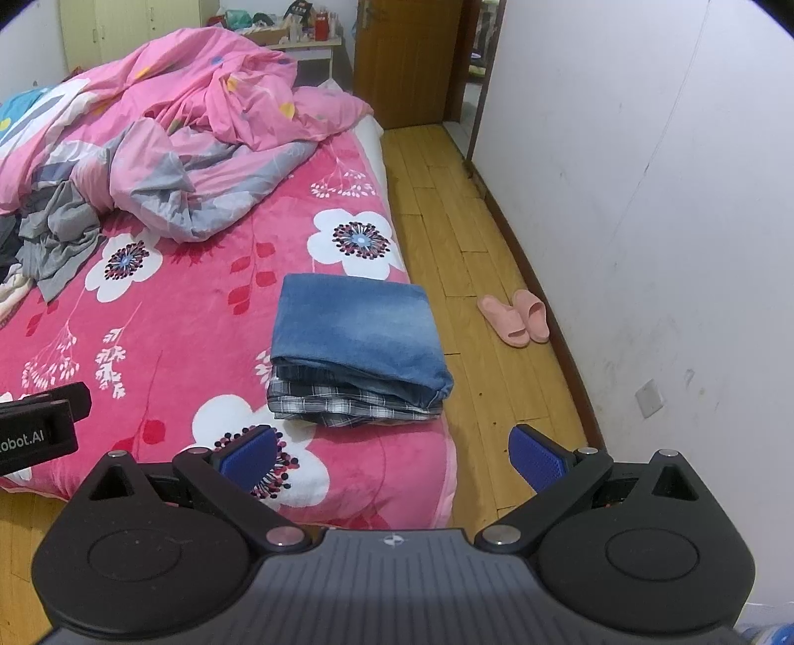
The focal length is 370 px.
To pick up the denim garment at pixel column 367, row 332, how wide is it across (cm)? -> ~24.1 centimeters
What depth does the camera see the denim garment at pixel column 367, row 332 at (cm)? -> ~52.1 centimeters
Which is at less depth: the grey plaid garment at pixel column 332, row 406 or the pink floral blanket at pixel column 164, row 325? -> the grey plaid garment
